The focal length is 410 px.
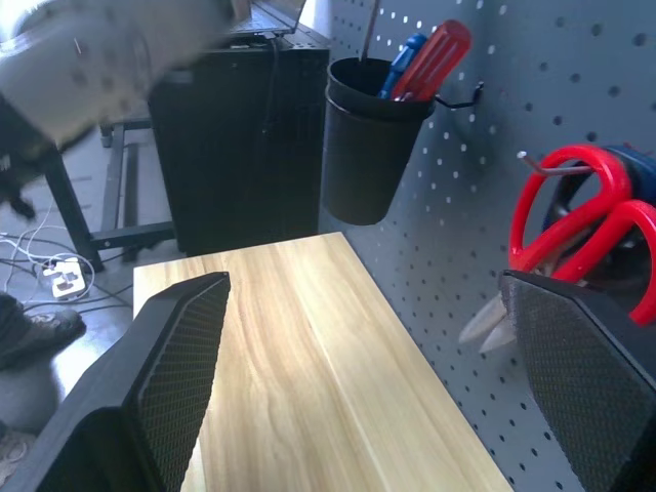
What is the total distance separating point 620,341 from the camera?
6.5 cm

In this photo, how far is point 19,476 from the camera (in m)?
0.051

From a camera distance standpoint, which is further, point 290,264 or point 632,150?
point 290,264

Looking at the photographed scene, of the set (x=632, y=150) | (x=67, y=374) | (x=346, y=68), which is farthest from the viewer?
(x=67, y=374)

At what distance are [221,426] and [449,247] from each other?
255 millimetres

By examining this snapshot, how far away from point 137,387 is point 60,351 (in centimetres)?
125.2

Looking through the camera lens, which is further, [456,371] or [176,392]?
[456,371]

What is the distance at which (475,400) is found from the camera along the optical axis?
1.156ft

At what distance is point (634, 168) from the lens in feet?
0.573

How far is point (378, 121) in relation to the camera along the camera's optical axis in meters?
0.277

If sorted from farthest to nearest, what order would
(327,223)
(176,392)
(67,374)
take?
(67,374) > (327,223) > (176,392)

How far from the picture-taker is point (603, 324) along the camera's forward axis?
69mm

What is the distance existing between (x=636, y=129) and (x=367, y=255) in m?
0.354

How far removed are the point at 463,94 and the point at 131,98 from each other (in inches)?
9.04

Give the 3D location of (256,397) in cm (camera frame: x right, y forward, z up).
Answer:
(-6.3, 38.0, -14.3)

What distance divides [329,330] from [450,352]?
134 mm

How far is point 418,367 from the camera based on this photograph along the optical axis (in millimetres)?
415

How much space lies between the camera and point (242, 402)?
0.375 m

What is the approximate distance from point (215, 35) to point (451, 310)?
28.8 cm

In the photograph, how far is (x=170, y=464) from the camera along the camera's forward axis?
0.221 feet

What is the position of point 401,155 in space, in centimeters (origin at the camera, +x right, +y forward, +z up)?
(5.9, 30.4, 6.8)

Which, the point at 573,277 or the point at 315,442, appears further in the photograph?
the point at 315,442

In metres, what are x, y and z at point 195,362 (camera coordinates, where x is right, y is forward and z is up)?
(-0.025, 0.079, -0.023)
